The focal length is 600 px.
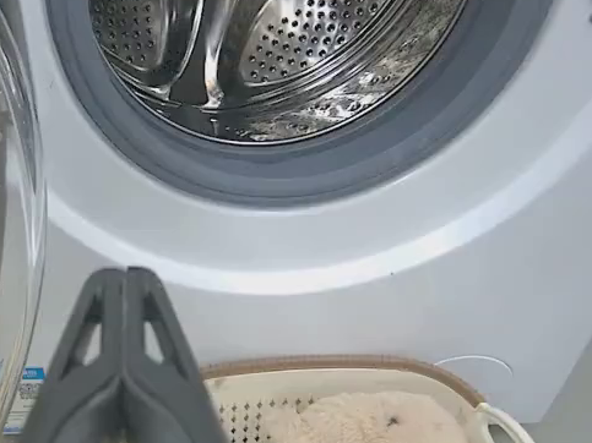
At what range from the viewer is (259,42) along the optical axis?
2.698 ft

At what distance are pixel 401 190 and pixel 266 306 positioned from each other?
152mm

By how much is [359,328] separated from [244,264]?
12.8 centimetres

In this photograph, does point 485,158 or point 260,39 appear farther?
point 260,39

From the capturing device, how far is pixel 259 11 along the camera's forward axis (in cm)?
79.8

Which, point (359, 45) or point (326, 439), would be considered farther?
point (359, 45)

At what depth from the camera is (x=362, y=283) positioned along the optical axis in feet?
1.821

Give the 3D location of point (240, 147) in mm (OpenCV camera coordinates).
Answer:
(-46, -61, 508)

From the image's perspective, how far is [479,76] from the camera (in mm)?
483

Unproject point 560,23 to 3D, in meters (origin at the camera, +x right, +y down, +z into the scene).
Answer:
(0.177, -0.135, 0.471)

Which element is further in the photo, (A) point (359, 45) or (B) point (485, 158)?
(A) point (359, 45)

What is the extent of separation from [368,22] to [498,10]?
13.01 inches

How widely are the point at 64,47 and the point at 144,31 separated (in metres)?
0.402

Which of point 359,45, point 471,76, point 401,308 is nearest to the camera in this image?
point 471,76

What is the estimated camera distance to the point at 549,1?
0.458m

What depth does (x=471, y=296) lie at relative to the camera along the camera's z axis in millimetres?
585

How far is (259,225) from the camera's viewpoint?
52.1 cm

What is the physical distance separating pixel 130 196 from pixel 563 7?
1.101 feet

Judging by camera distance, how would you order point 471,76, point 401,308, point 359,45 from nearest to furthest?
point 471,76 < point 401,308 < point 359,45

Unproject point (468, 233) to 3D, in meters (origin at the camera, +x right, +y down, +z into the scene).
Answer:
(0.138, 0.011, 0.548)

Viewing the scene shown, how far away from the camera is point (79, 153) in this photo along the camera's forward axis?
45.3cm

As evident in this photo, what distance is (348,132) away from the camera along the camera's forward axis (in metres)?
0.523

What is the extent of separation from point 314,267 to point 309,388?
0.127 m
